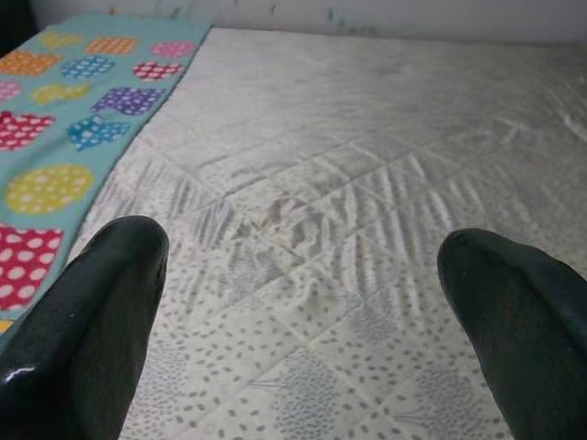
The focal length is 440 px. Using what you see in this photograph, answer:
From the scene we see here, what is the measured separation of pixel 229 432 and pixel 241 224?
0.298m

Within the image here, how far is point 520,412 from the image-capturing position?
0.254ft

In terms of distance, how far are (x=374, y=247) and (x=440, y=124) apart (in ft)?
1.441

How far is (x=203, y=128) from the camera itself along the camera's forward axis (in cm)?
85.2

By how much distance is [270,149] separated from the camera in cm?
80.7

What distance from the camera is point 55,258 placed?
21.99 inches

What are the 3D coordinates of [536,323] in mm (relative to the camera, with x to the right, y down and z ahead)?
(39, 16, 71)

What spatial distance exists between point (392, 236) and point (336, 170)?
0.590 ft

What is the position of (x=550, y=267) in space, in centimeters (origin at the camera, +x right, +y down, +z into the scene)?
(4.4, 0.8, 7.7)

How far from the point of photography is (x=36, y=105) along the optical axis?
86.5 centimetres

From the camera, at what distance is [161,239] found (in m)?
0.098

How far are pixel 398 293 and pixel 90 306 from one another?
52.0 centimetres

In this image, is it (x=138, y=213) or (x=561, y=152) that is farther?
(x=561, y=152)

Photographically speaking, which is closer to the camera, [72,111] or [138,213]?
[138,213]

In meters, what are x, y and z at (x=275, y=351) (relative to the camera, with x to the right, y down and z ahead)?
(-0.020, 0.142, 0.478)

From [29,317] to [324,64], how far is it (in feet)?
3.875

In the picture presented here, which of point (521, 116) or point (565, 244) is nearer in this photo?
point (565, 244)

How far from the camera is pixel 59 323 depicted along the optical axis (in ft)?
0.202

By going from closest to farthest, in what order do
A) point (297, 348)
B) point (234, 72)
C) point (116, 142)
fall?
point (297, 348)
point (116, 142)
point (234, 72)

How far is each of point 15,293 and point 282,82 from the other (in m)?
0.741

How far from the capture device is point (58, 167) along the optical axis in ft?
2.329

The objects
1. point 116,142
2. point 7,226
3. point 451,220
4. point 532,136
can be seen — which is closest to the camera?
point 7,226

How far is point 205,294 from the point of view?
0.531 meters
